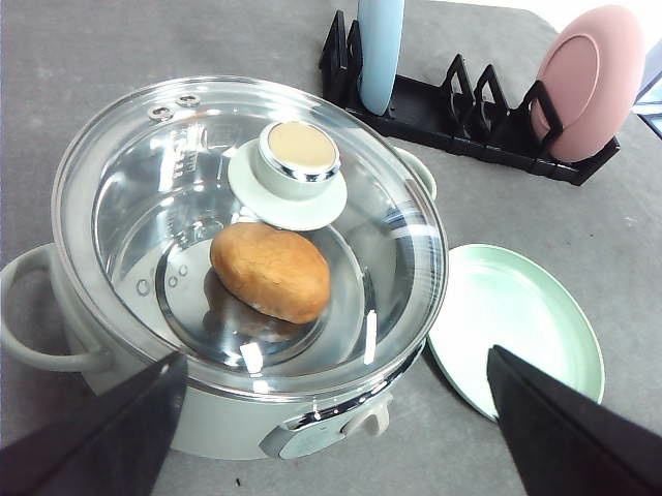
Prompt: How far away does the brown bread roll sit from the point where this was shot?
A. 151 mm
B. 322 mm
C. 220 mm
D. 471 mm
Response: B. 322 mm

